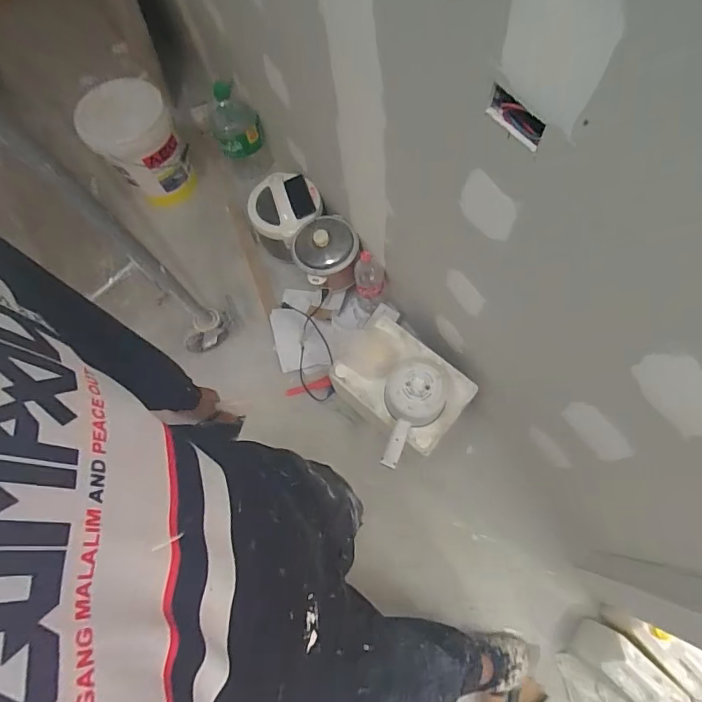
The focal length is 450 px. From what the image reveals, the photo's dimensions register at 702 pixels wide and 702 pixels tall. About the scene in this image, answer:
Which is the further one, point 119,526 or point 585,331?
point 585,331

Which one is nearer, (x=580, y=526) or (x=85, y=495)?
(x=85, y=495)

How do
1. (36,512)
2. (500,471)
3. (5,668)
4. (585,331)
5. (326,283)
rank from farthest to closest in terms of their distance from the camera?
(326,283)
(500,471)
(585,331)
(36,512)
(5,668)

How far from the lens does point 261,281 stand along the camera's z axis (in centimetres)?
166.7

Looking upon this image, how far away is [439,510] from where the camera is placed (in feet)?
4.510

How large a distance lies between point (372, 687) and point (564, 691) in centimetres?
101.5

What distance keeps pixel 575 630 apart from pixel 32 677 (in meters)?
1.403

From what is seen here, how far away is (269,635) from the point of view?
35.6 centimetres

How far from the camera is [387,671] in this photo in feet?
1.938

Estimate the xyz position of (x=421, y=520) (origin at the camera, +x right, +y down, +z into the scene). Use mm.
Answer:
(216, 494, 1373)

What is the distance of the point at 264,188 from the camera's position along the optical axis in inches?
61.26

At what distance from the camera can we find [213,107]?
1.716 metres

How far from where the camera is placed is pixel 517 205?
2.190ft

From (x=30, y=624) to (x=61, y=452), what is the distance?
7.6 centimetres

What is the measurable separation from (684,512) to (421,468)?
0.666 metres

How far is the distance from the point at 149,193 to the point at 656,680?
216.7 cm

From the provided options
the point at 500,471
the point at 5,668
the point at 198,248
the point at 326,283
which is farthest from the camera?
the point at 198,248

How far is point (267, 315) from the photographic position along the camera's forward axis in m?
1.610

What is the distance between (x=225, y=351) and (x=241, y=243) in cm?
41.0

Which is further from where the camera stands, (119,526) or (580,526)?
(580,526)

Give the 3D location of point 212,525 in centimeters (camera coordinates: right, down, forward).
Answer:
(-9.4, 11.8, 33.1)

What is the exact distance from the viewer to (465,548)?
4.415 ft

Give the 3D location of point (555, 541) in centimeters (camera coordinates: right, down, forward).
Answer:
(57.0, 51.7, 124.7)
